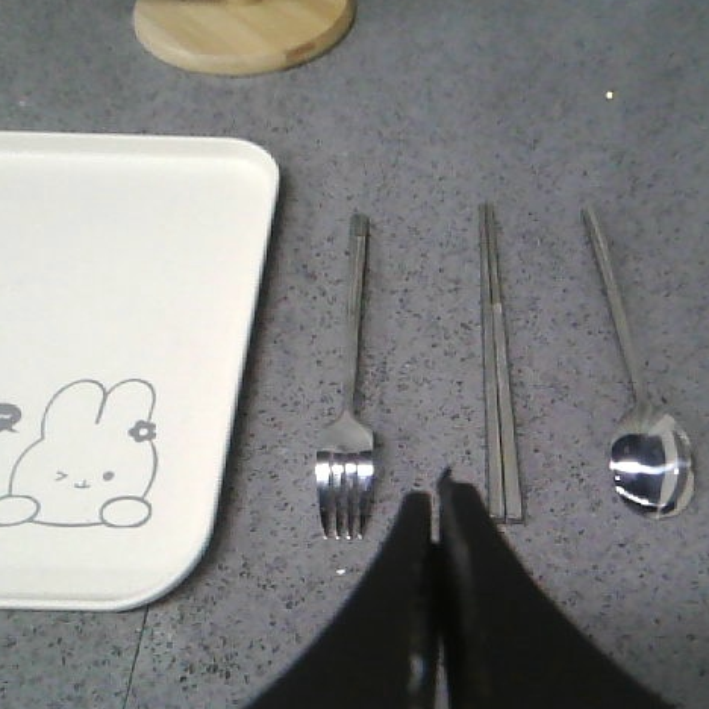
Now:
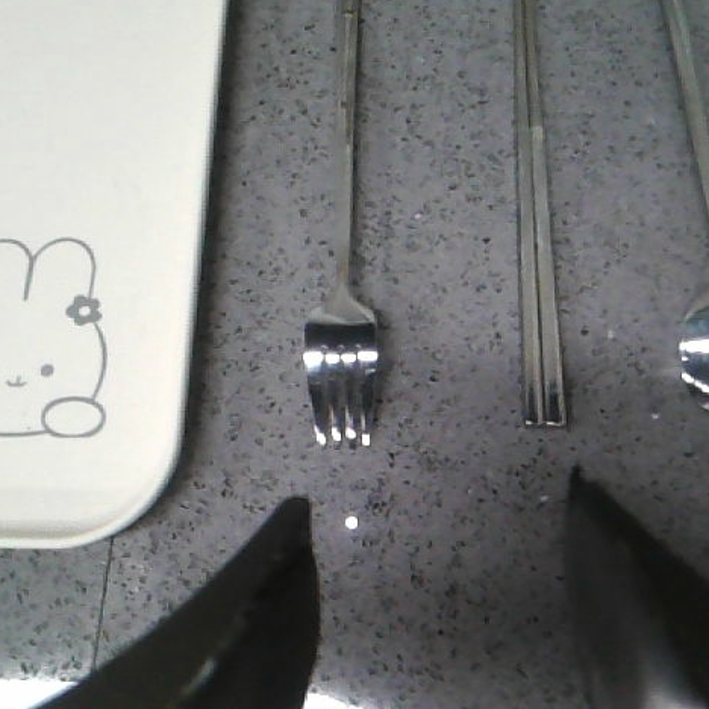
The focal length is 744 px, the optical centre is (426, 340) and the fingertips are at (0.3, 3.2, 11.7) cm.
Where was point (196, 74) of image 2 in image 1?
[244, 268]
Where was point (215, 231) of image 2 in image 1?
[251, 375]
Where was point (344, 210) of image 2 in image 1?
[350, 360]
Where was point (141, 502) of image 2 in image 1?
[176, 574]
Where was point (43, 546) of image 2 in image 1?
[94, 606]
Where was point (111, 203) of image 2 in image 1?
[172, 354]
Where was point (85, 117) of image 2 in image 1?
[157, 294]
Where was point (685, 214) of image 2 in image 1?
[610, 366]
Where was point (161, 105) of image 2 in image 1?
[216, 288]
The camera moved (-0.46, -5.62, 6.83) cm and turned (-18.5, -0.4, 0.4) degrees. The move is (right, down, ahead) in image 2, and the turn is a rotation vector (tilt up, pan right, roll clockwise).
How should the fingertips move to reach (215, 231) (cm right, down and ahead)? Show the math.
Match in image 1: (251, 375)
Lens distortion: small
Without the rotation = (251, 375) rotated by (18.5, 0.4, -0.4) degrees = (249, 131)
Disparity in y = 131 - 231 = -100 px
Pixels from centre = 131 - 340 = -209 px
Depth = (focal length · move down - pixels from centre · move ahead) / disparity = (744 · (-5.62) - (-209) · 6.83) / (-100) = (-4181.28 - (-1427.47)) / (-100) = -2753.81 / (-100) = 27.5 cm
Right of the camera = (x - centre x) · depth / focal length = (215 - 426) · 27.5 / 744 = -7.8 cm
Down from the camera = (y - centre y) · depth / focal length = (231 - 340) · 27.5 / 744 = -4.0 cm
From the fingertips = (right, down, depth) - fingertips = (-7.8, -4.0, 27.5) - (0.3, 3.2, 11.7) = (-8.1, -7.2, 15.8) cm
Between the fingers? no
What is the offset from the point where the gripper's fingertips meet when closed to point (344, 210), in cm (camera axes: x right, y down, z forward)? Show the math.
Match in image 1: (350, 360)
Lens distortion: small
Without the rotation = (350, 360) rotated by (18.5, 0.4, -0.4) degrees = (351, 114)
Disparity in y = 114 - 210 = -96 px
Pixels from centre = 114 - 340 = -226 px
Depth = (focal length · move down - pixels from centre · move ahead) / disparity = (744 · (-5.62) - (-226) · 6.83) / (-96) = (-4181.28 - (-1543.58)) / (-96) = -2637.7 / (-96) = 27.5 cm
Right of the camera = (x - centre x) · depth / focal length = (344 - 426) · 27.5 / 744 = -3.0 cm
Down from the camera = (y - centre y) · depth / focal length = (210 - 340) · 27.5 / 744 = -4.8 cm
From the fingertips = (right, down, depth) - fingertips = (-3.0, -4.8, 27.5) - (0.3, 3.2, 11.7) = (-3.3, -8.0, 15.8) cm
Between the fingers? no
